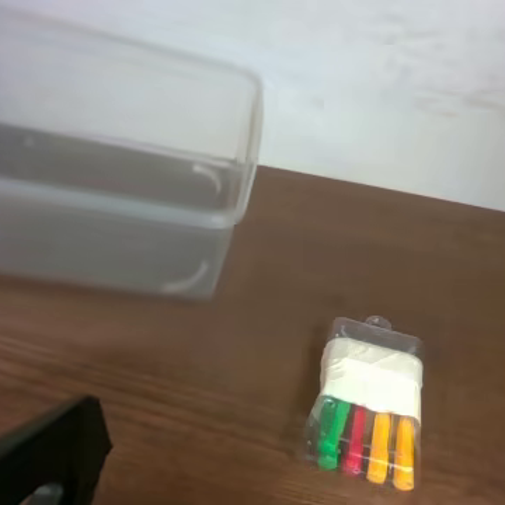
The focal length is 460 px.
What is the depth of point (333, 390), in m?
0.275
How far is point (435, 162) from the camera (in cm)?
59.4
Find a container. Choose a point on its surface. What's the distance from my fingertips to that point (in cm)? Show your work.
Where the fingertips would meet: pixel (319, 418), depth: about 9.5 cm
Container: pixel (362, 427), depth: about 26.4 cm
Ahead = object depth - fingertip depth = 26.4 - 9.5 = 16.9 cm
Right of the fingertips: about 2.5 cm
Down from the fingertips: about 6.8 cm
Total distance = sqrt(ahead^2 + right^2 + down^2) = sqrt(16.9^2 + 2.5^2 + 6.8^2) = 18.4 cm
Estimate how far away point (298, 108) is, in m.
0.584
